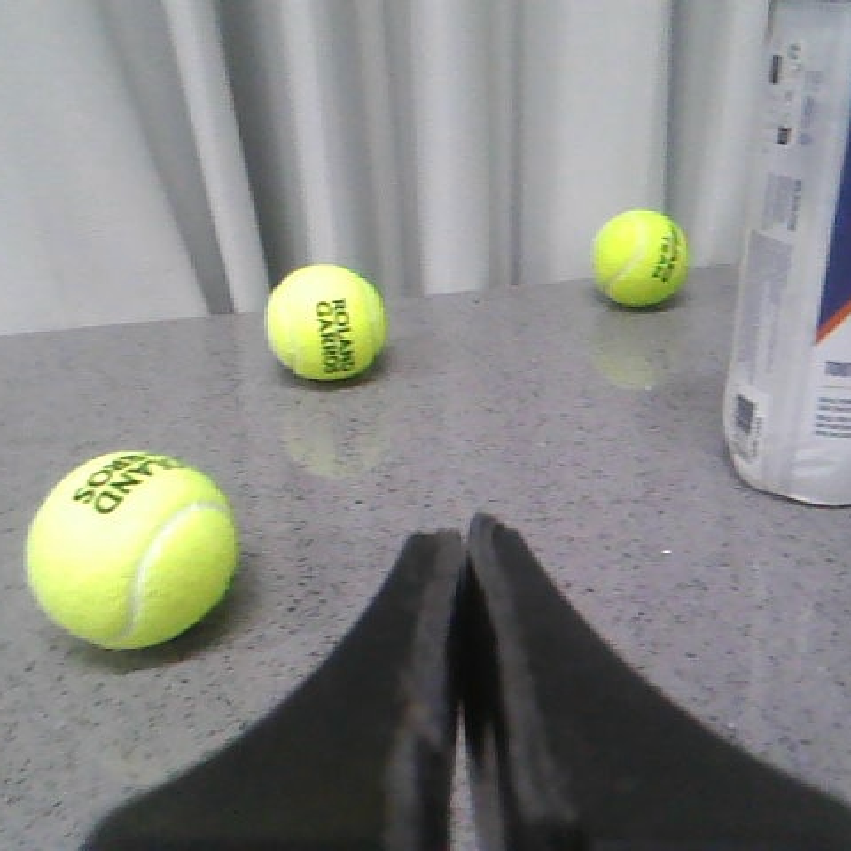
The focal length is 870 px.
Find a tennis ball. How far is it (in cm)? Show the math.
Pixel: (132, 539)
Edges: (132, 452), (132, 648)
Apparent size = 648 − 452 = 196 px
Real size ≈ 6.5 cm
Distance = focal length × real size / apparent size = 870 × 6.5 / 196 = 28.9 cm
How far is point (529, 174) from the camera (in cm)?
66.1
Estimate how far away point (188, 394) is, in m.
0.506
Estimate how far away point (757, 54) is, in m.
0.628
